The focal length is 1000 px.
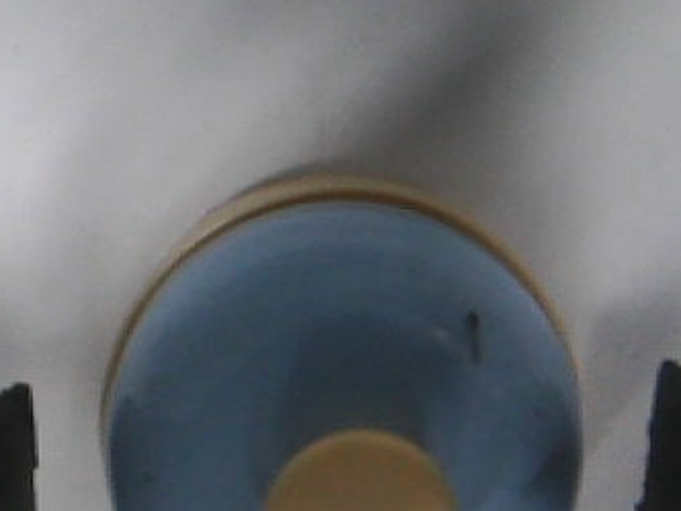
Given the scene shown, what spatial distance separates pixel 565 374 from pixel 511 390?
1.2 centimetres

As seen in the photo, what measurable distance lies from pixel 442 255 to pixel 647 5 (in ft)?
0.168

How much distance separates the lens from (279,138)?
5.62 inches

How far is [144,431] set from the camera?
0.116 meters

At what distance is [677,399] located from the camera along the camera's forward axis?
0.108 meters

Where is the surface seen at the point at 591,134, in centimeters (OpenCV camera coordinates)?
(3.6, -1.7, 14.3)

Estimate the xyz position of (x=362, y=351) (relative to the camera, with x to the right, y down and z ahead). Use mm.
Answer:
(2, 11, 111)

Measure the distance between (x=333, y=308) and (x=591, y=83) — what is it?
5.5 cm

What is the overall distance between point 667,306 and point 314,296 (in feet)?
0.198

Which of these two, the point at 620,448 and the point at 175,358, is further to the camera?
the point at 620,448

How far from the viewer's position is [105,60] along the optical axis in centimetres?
14.1

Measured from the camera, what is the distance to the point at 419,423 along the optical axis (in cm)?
11.0

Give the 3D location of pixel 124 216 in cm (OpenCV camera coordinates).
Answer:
(-3.1, -0.6, 14.4)

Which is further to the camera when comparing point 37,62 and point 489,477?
point 37,62

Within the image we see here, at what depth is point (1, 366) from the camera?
0.147 meters

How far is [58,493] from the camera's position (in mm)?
150

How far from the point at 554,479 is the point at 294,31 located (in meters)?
0.069

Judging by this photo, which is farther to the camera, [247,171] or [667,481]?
[247,171]

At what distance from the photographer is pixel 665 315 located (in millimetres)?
148

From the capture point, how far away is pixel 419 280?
11.6 centimetres

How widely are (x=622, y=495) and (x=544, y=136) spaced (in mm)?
55
